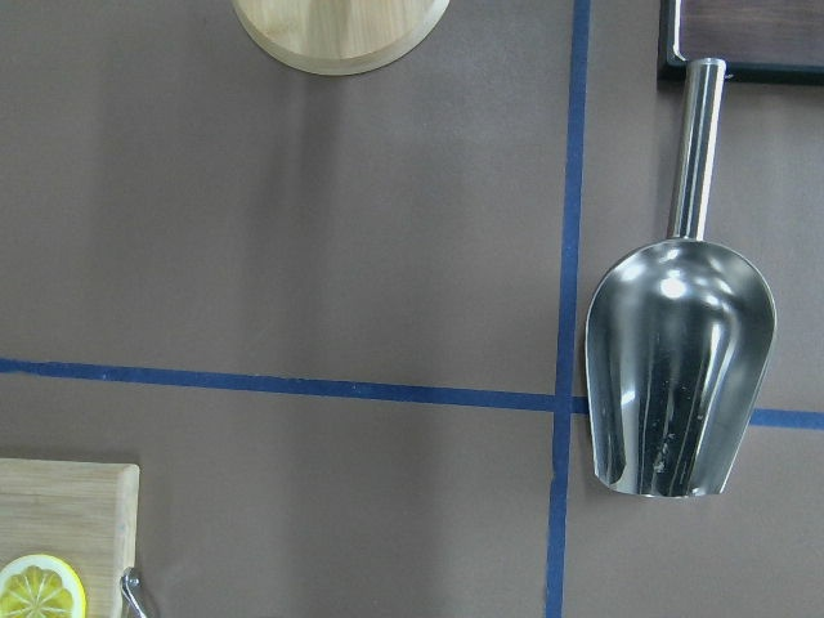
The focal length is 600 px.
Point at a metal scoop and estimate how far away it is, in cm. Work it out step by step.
Location: (683, 314)
Opposite edges: (620, 262), (773, 302)
Size in the image = √((773 − 620)² + (302 − 262)²) = 158 px
True size ≈ 8.1 cm
Distance = focal length × true size / size in the image = 600 × 8.1 / 158 = 30.8 cm
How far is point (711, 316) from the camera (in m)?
0.315
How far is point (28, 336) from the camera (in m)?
0.390
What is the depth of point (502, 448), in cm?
35.9
